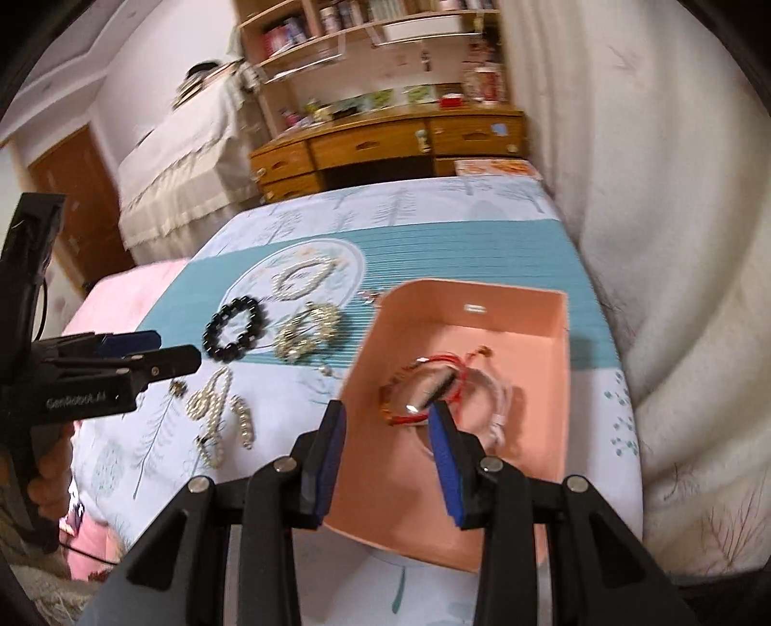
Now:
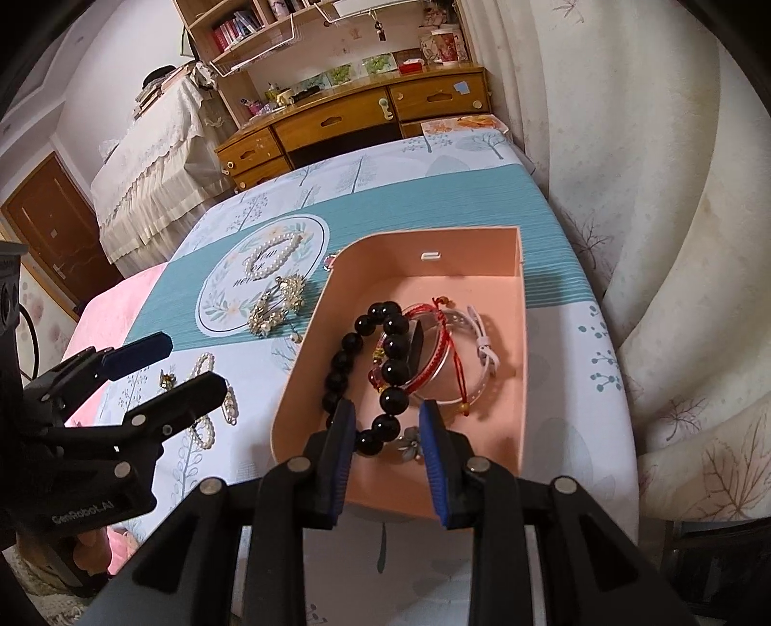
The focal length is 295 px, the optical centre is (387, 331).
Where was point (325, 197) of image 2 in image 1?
[361, 225]
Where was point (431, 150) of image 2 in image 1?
[470, 193]
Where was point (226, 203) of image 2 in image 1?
[256, 212]
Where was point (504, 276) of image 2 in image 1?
[544, 337]
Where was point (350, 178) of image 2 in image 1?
[388, 210]
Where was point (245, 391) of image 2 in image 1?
[264, 417]
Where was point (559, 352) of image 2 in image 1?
[586, 415]
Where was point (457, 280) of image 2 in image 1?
[497, 335]
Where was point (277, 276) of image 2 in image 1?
[307, 301]
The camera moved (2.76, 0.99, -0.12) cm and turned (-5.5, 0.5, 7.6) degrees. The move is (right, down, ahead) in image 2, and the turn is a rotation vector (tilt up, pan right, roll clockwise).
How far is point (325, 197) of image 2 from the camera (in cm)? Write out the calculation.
In image 1: (361, 225)
Lens distortion: too large to triangulate
Depth ≈ 39.0 cm
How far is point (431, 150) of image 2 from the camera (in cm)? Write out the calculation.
In image 1: (470, 193)
Lens distortion: too large to triangulate
Depth ≈ 39.3 cm
